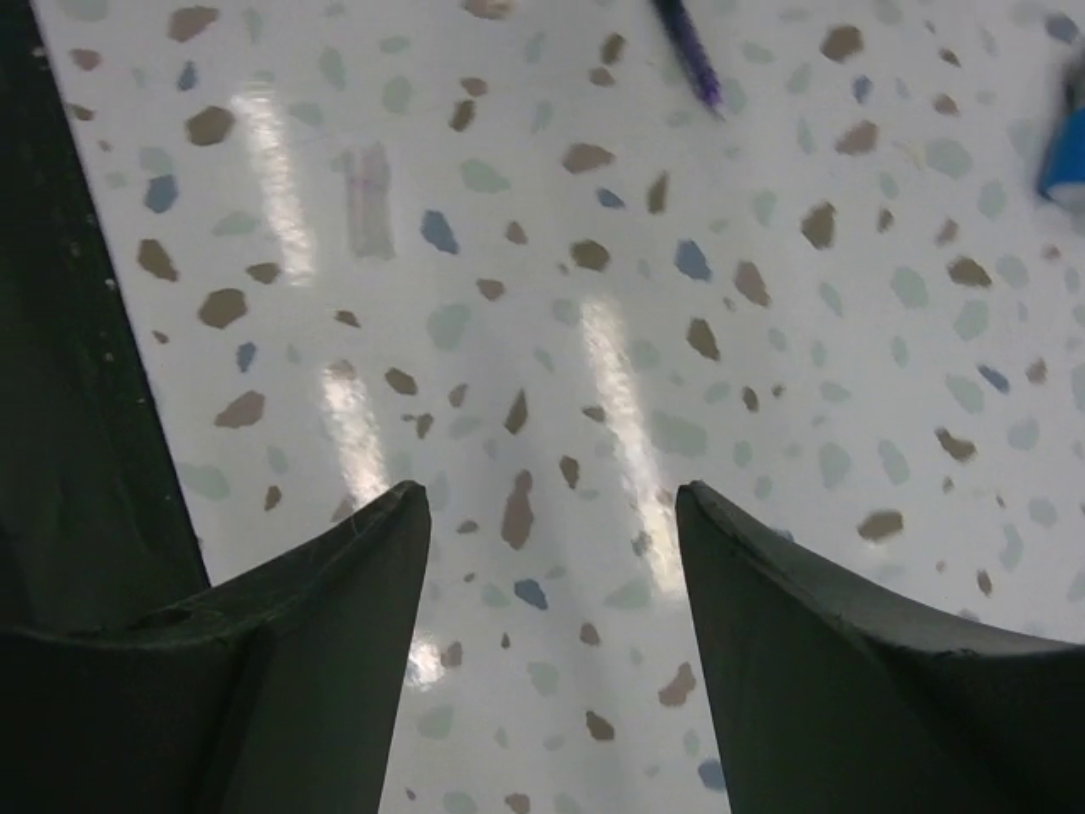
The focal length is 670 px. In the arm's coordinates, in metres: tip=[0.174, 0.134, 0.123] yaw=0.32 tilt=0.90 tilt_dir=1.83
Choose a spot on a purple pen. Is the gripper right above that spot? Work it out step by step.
Purple pen: at (699, 75)
Where the gripper would land: (530, 469)
Offset right in the image ≈ 0.068 m
Offset up in the image ≈ 0.161 m
Image right, in the arm's axes = (cos(yaw), sin(yaw)) = (cos(0.32), sin(0.32)) = (0.949, 0.315)
Image up, in the arm's axes = (-sin(yaw), cos(yaw)) = (-0.315, 0.949)
Move = offset right × image right + offset up × image up = 0.068 × (0.949, 0.315) + 0.161 × (-0.315, 0.949) = (0.014, 0.174) m
Goal = tip + move = (0.174, 0.134) + (0.014, 0.174) = (0.188, 0.308) m
Distance to move = √(0.014² + 0.174²) = 0.175 m
Lined up (within 0.02 m)? 0.175 ≥ 0.02, so no
